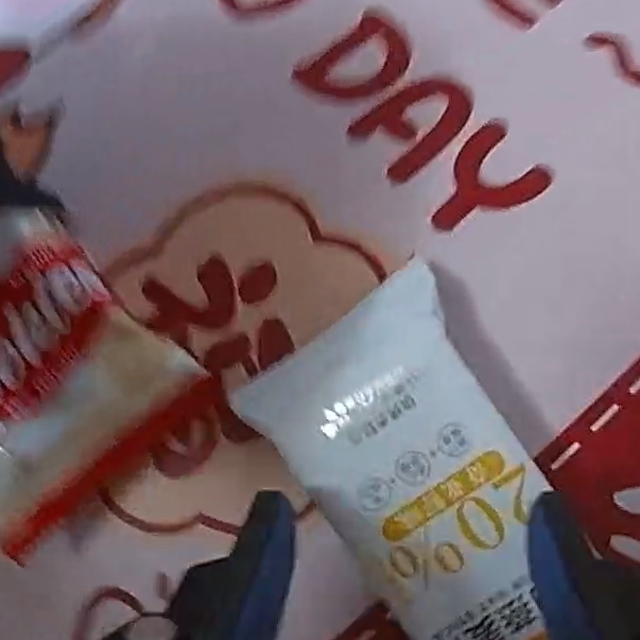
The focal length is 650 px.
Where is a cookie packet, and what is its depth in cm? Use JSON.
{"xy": [381, 420], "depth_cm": 13.4}
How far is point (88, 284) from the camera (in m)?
0.137
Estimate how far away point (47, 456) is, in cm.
13.2
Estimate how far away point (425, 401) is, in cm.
13.4
